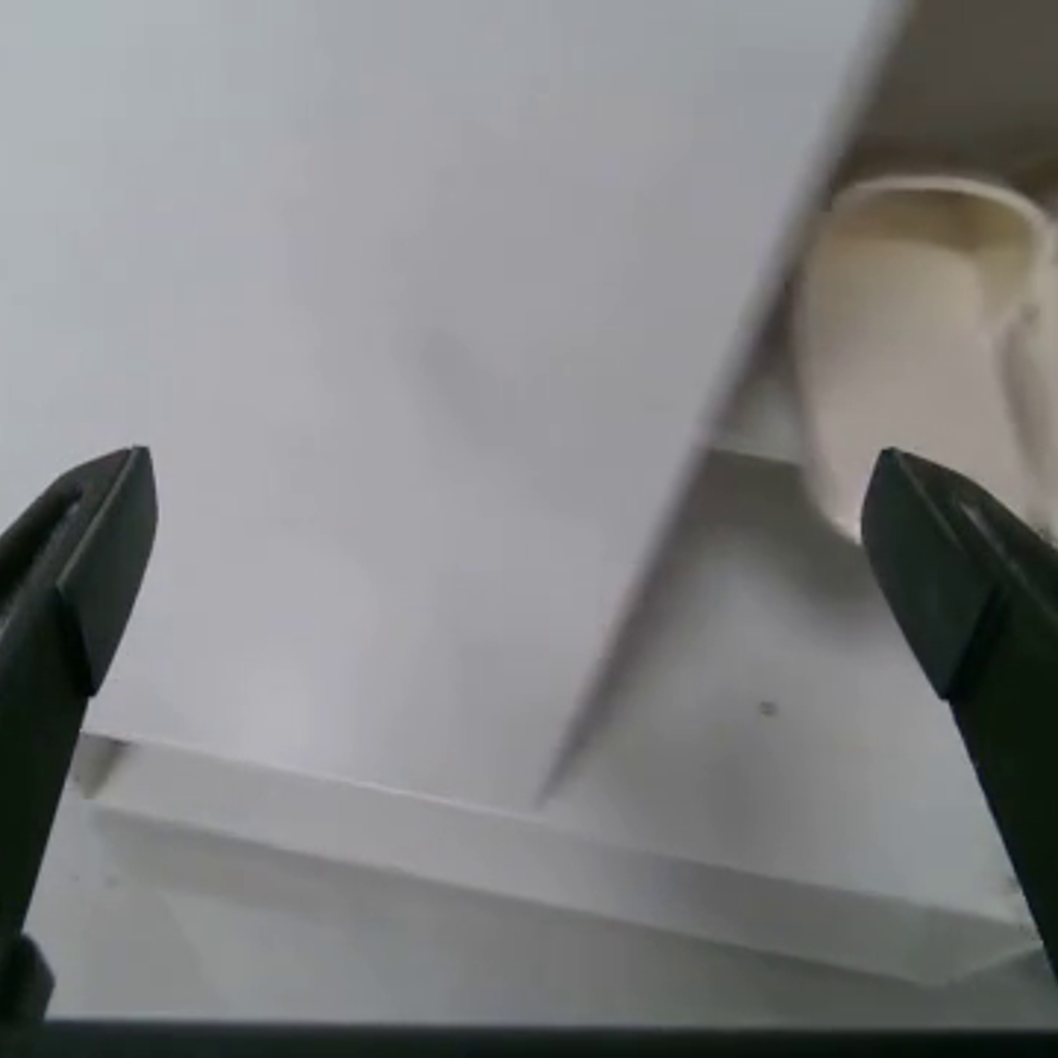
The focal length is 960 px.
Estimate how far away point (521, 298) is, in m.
0.204
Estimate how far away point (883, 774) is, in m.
0.547
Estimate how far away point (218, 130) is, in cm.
18.5
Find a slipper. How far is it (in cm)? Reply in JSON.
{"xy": [930, 239], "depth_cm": 38.5}
